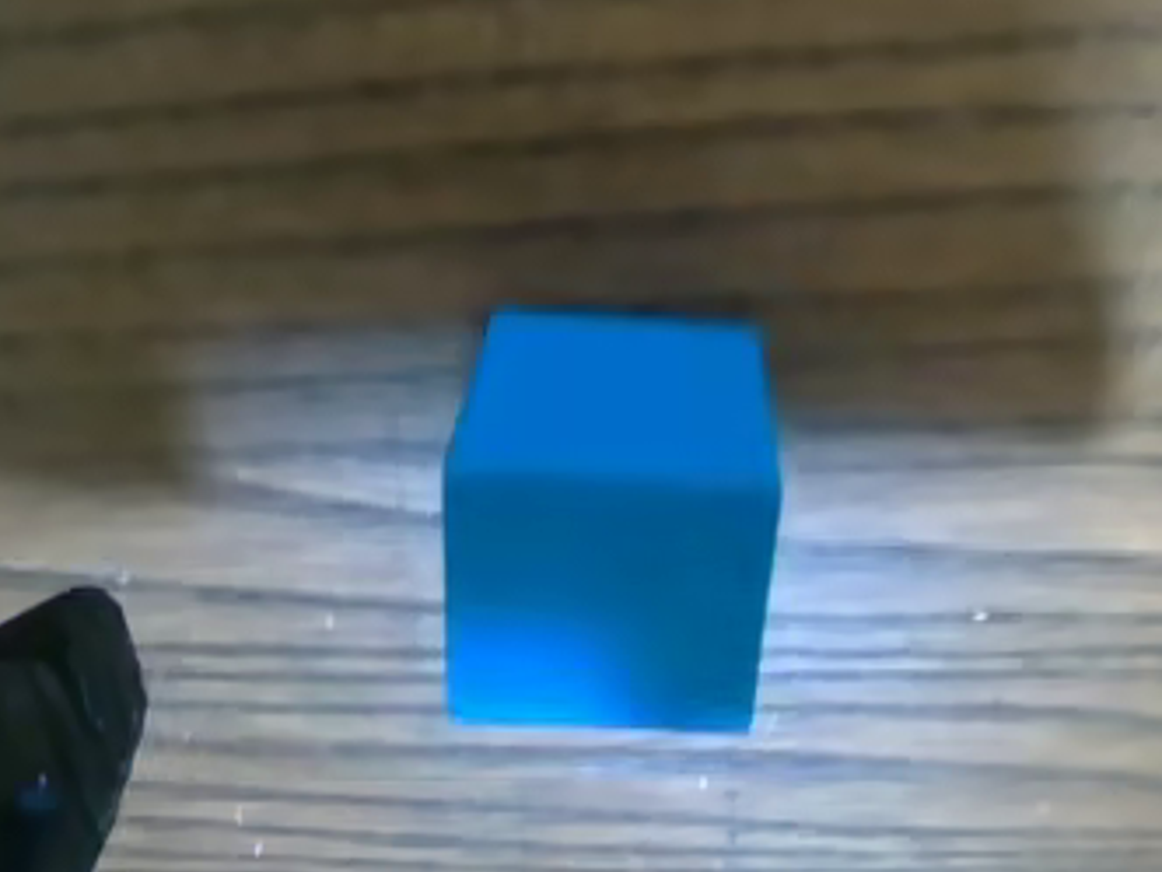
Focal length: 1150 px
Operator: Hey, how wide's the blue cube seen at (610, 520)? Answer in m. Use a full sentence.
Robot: The width of the blue cube seen at (610, 520) is 0.026 m.
